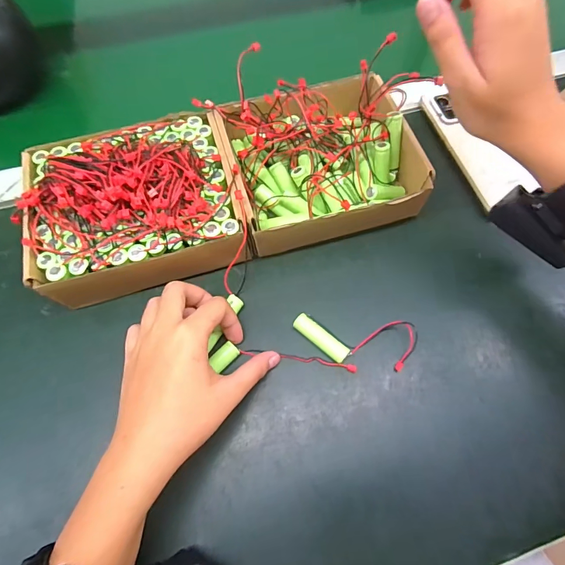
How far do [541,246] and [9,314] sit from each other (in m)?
0.445

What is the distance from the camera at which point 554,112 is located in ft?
0.696

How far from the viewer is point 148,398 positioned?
23.7 cm

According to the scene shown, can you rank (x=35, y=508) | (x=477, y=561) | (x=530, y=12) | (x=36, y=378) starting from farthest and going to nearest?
(x=36, y=378) > (x=35, y=508) > (x=477, y=561) > (x=530, y=12)

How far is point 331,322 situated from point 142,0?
703mm

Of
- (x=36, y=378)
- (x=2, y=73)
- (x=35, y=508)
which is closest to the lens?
(x=35, y=508)

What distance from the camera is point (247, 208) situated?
11.64 inches

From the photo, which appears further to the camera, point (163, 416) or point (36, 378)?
point (36, 378)

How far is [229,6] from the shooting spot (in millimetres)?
726

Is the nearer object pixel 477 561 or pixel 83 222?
pixel 477 561

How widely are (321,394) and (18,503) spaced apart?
0.224m

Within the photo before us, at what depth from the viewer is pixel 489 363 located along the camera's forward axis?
29.1 centimetres

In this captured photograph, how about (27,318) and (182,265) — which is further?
(27,318)

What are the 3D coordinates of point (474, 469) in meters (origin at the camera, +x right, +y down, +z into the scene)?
(0.142, 0.137, 0.262)

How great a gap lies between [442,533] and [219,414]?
0.173m

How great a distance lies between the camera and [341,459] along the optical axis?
0.271m

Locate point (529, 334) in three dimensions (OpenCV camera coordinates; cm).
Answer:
(21.5, 4.5, 30.3)

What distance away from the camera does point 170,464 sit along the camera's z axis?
0.224 m

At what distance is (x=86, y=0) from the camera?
636 mm

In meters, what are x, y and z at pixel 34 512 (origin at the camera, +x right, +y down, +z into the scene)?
(-0.169, 0.159, 0.275)

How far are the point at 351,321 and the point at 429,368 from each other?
7.3 centimetres

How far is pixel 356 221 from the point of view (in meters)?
0.304

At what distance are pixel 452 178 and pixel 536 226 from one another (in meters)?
0.118
